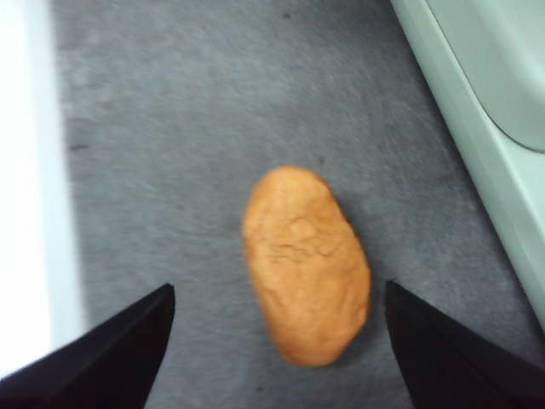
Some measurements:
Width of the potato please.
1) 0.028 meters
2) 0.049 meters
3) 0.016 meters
2
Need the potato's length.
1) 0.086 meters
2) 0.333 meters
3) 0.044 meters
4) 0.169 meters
1
